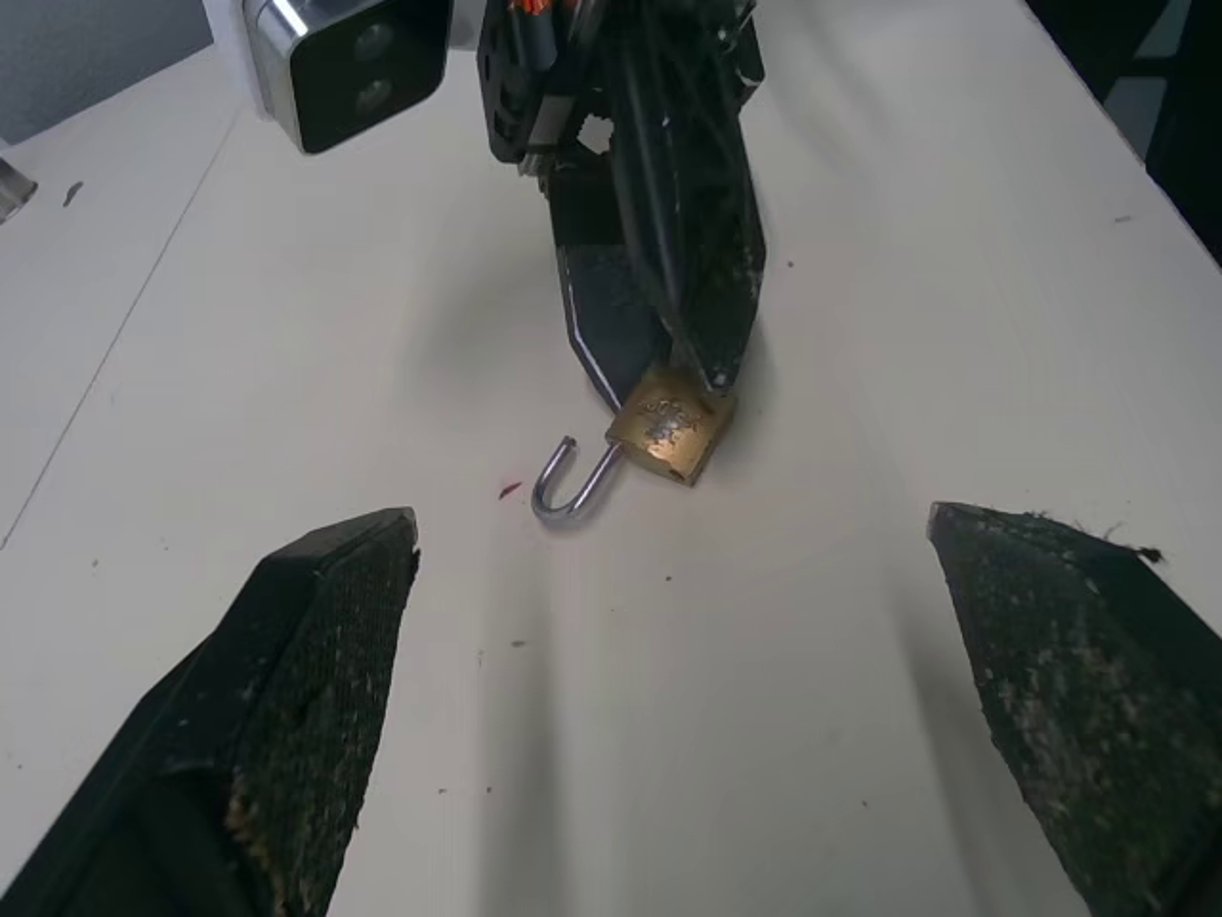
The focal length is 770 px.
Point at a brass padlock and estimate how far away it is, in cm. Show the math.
Pixel: (669, 428)
Opposite edges: (629, 398), (715, 447)
Size in pixels = √((715 - 629)² + (447 - 398)²) = 99 px
Physical size ≈ 2.3 cm
Depth = focal length × physical size / size in pixels = 770 × 2.3 / 99 = 17.9 cm
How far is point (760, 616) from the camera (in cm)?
14.3
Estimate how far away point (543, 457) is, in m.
0.184
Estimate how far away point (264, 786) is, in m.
0.060
